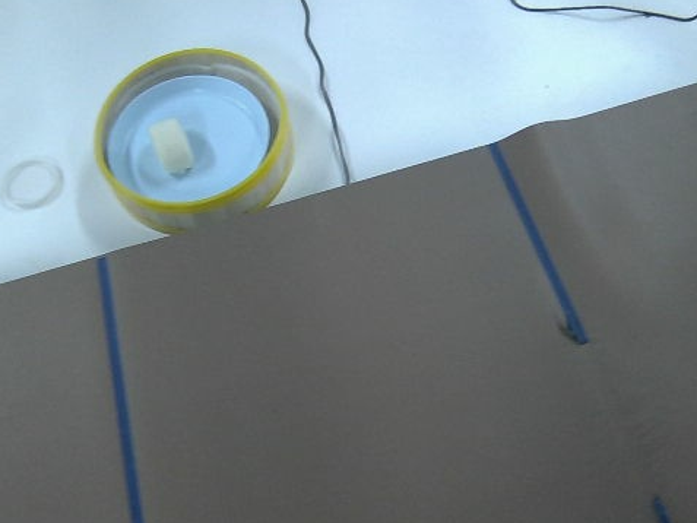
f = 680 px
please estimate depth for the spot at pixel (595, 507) Around 53.6 centimetres
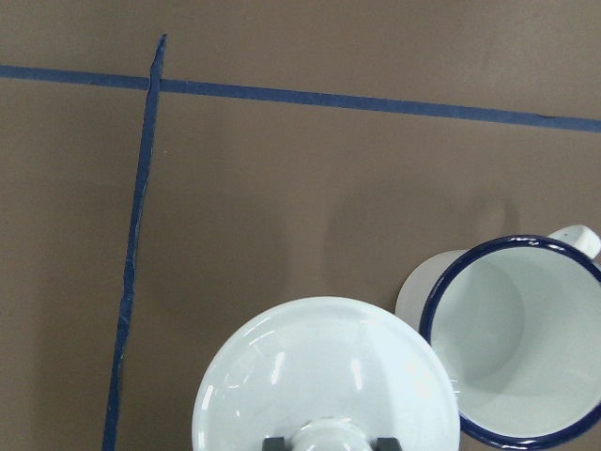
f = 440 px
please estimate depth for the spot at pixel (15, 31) Around 34.1 centimetres
